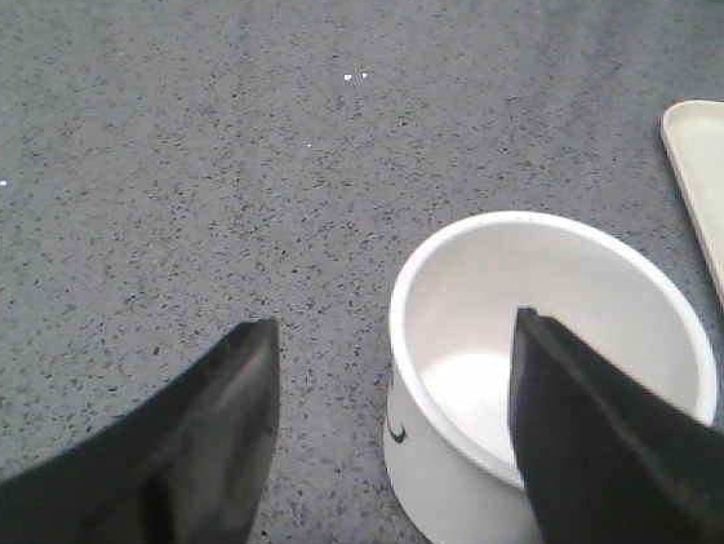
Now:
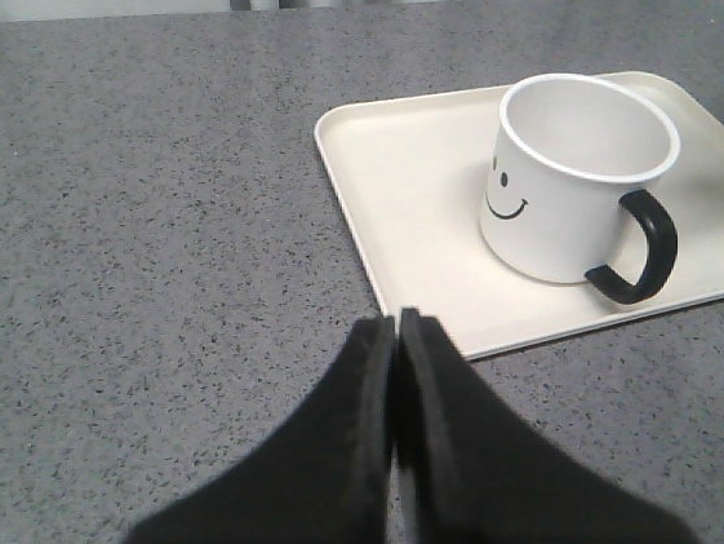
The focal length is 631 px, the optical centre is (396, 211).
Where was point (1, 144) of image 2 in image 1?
[353, 65]
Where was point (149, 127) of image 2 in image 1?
[484, 79]
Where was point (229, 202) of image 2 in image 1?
[558, 170]
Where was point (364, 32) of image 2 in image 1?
[716, 31]
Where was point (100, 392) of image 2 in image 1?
hidden
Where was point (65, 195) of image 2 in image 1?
[404, 124]
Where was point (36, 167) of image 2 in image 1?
[381, 92]
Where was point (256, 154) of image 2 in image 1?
[589, 129]
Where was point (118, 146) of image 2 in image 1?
[454, 91]
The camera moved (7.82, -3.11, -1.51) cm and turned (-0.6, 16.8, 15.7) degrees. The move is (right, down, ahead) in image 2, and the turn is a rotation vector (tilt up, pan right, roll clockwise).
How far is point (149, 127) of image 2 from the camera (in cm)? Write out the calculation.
In image 1: (484, 79)
Lens distortion: small
With the camera's turn undone = (484, 79) rotated by (0.6, -16.8, -15.7) degrees = (259, 77)
Shift in x = 259 − 149 = 110 px
Pixels from centre = 259 − 396 = -137 px
Depth = (focal length × move right − pixels from centre × move ahead) / shift = (631 × 7.82 − (-137) × (-1.51)) / 110 = (4934.42 − 206.87) / 110 = 4727.55 / 110 = 43.0 cm
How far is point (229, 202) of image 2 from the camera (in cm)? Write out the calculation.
In image 1: (558, 170)
Lens distortion: small
With the camera's turn undone = (558, 170) rotated by (0.6, -16.8, -15.7) degrees = (354, 148)
Shift in x = 354 − 229 = 125 px
Pixels from centre = 354 − 396 = -42 px
Depth = (focal length × move right − pixels from centre × move ahead) / shift = (631 × 7.82 − (-42) × (-1.51)) / 125 = (4934.42 − 63.42) / 125 = 4871 / 125 = 39.0 cm
